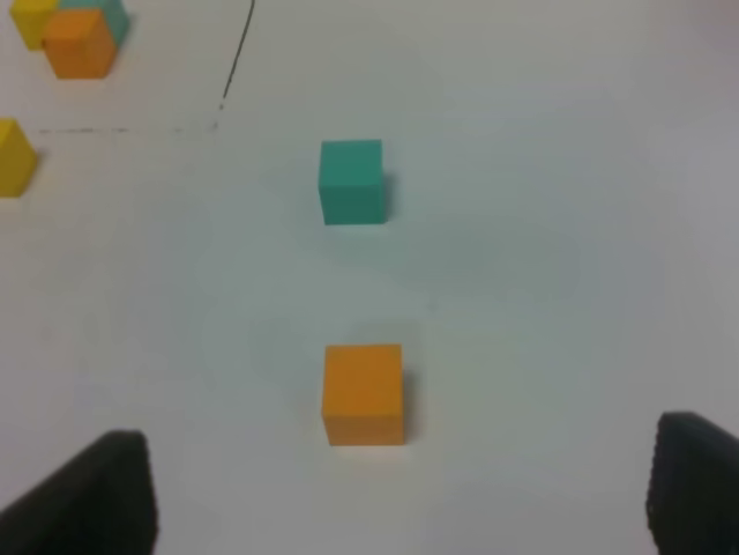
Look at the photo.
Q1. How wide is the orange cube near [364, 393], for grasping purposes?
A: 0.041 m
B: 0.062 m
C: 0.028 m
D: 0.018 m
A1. A

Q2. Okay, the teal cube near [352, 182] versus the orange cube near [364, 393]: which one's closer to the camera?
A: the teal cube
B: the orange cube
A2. B

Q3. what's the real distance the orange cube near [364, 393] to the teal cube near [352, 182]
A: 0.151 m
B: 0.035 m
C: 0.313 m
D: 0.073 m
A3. A

